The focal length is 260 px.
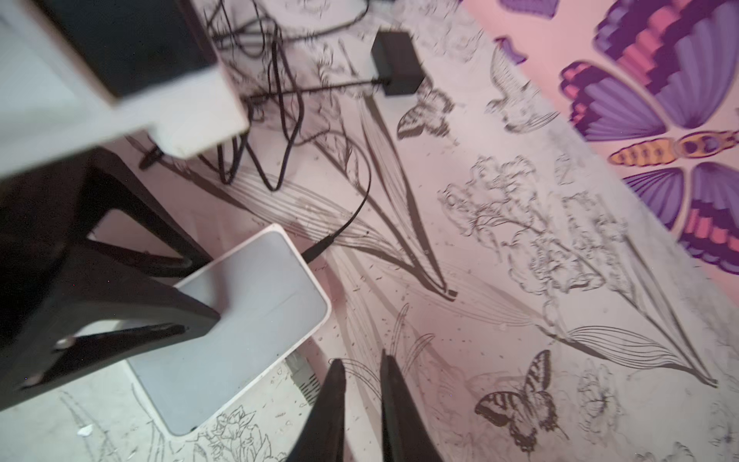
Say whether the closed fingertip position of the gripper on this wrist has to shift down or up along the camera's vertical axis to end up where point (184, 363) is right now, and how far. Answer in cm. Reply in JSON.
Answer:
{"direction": "down", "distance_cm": 2.0}

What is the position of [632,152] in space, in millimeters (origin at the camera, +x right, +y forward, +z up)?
(328, 315, 82)

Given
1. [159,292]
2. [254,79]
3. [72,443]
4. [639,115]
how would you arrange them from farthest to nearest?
[639,115]
[254,79]
[72,443]
[159,292]

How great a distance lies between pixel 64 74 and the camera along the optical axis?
0.201 feet

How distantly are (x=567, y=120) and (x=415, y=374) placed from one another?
1.133 feet

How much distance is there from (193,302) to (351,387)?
116 millimetres

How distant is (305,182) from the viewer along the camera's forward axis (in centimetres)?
20.9

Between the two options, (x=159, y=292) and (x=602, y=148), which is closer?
(x=159, y=292)

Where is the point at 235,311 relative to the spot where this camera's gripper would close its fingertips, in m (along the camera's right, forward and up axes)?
(-0.074, 0.060, 0.003)

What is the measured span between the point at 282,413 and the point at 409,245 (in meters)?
0.14

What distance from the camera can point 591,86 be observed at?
0.998 ft

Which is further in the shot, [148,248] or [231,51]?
[231,51]

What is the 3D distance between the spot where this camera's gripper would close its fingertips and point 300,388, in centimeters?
10.1

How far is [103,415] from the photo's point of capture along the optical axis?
0.468ft

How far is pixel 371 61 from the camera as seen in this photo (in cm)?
26.1

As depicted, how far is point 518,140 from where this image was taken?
293 millimetres

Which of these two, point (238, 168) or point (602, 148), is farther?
point (602, 148)

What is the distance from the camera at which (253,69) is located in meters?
0.22

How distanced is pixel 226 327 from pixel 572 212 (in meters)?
0.35

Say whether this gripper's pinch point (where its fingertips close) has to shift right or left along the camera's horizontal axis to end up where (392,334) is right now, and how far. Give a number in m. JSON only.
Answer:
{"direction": "right", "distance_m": 0.024}

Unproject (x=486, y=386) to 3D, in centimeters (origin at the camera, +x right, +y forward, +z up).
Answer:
(10.0, 20.9, -12.2)

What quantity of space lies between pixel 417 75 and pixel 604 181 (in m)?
0.27

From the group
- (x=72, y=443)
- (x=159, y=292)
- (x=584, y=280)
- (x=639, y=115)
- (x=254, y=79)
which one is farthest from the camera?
(x=639, y=115)

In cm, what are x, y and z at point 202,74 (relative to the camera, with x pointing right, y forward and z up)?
(-4.6, 7.5, 4.0)

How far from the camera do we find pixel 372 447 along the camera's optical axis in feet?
0.58

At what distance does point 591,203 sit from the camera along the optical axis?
11.89 inches

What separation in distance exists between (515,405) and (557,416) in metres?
0.04
